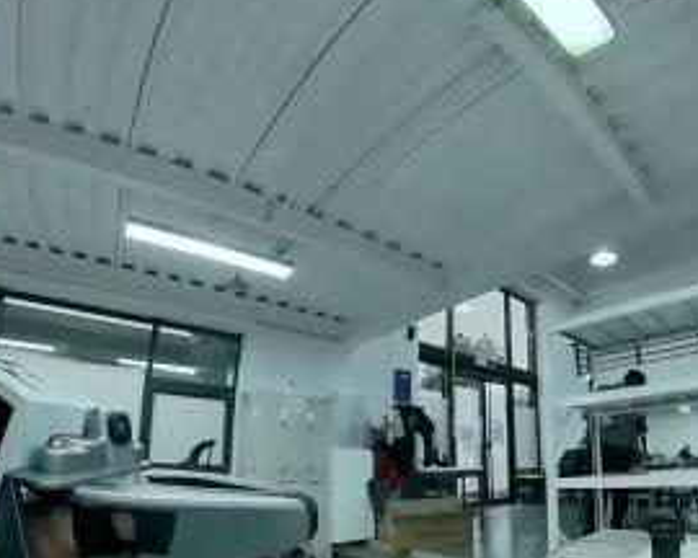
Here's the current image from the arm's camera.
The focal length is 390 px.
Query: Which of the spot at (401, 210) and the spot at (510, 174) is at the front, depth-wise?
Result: The spot at (510, 174).
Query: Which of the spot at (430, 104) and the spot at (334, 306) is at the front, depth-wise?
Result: The spot at (430, 104).
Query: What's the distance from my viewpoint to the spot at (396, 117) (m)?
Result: 2.29 meters.
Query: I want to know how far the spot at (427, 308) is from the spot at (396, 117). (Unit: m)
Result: 2.28 meters.
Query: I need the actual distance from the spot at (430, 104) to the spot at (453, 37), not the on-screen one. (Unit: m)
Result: 0.43 meters.
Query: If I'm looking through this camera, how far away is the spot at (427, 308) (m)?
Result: 4.13 meters.
